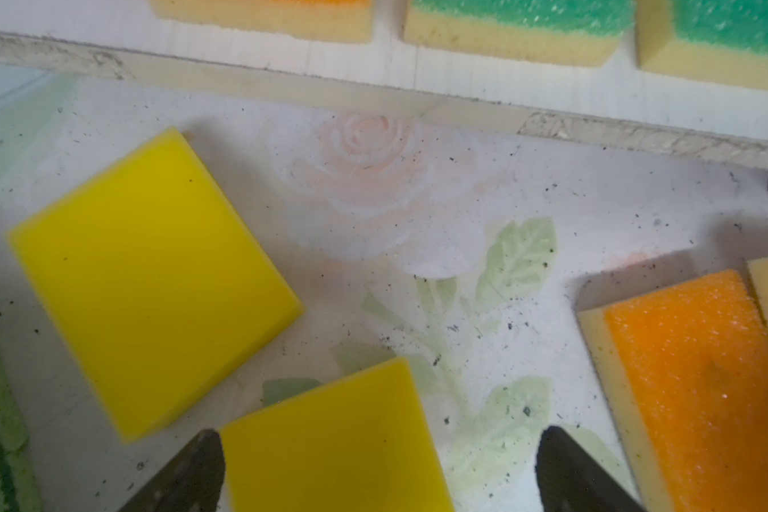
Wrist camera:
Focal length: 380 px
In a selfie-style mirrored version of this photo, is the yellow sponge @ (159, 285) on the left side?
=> No
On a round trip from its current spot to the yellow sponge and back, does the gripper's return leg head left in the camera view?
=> No
